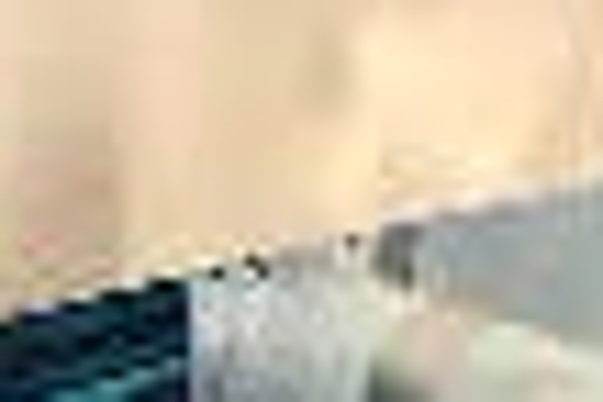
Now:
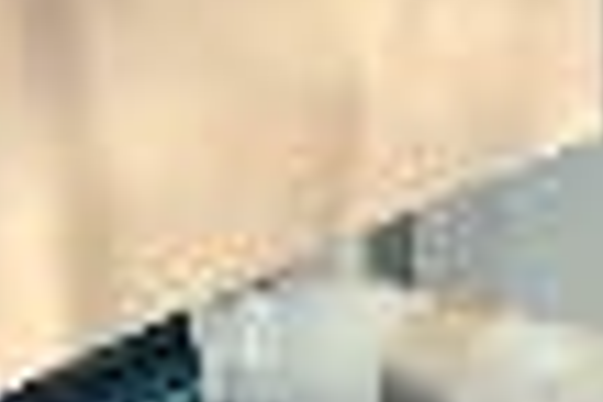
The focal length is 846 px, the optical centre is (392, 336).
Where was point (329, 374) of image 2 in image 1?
[319, 363]
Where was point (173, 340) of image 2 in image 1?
[164, 308]
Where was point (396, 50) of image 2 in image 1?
[424, 59]
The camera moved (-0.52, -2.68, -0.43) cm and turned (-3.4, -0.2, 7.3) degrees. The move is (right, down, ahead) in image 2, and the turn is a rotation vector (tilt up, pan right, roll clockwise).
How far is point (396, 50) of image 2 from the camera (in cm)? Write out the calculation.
Match in image 1: (424, 59)
Lens distortion: too large to triangulate
Depth ≈ 49.7 cm
